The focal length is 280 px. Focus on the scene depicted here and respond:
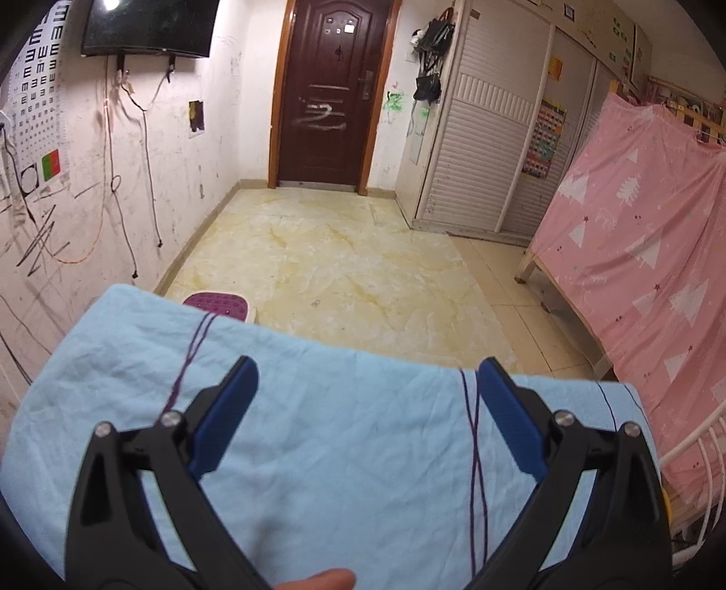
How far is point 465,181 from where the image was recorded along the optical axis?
1850 mm

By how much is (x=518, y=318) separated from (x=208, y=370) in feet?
5.367

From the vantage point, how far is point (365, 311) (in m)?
1.315

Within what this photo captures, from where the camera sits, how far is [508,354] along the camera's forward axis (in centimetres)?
123.1

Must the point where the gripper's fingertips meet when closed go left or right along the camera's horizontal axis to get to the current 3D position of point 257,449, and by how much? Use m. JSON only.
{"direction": "left", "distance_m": 0.062}

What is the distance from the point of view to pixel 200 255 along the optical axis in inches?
56.04

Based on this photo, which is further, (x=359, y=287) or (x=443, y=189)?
(x=443, y=189)

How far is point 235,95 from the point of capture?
1.625m

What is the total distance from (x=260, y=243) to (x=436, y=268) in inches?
43.04

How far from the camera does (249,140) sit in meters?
2.002

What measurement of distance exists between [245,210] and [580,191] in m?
2.266

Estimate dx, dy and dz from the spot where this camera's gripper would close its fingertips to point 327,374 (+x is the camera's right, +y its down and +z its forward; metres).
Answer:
(-0.026, 0.023, 0.047)

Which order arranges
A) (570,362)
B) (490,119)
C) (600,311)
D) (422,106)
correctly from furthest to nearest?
(422,106) → (490,119) → (570,362) → (600,311)

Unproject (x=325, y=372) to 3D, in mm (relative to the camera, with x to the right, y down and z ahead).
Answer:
(-28, 57, 179)

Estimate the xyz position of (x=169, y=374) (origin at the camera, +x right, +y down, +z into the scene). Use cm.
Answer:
(-13.4, 5.9, 14.8)

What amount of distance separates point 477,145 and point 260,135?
5.679 feet

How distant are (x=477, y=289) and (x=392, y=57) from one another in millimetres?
1900

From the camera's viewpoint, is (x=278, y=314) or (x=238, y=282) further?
(x=238, y=282)

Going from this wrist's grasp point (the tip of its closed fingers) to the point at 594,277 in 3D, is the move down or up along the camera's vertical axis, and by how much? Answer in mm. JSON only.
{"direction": "up", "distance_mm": 88}

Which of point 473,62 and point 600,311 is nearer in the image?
point 600,311

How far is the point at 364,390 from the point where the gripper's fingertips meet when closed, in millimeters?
54

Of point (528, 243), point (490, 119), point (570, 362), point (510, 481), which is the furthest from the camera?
point (528, 243)

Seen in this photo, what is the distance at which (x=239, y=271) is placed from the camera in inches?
54.41

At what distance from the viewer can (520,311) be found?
1513mm

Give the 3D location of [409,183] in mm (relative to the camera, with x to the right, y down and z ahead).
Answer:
(329, -825, 2102)

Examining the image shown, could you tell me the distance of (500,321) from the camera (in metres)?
1.413

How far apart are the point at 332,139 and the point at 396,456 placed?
243.6 cm
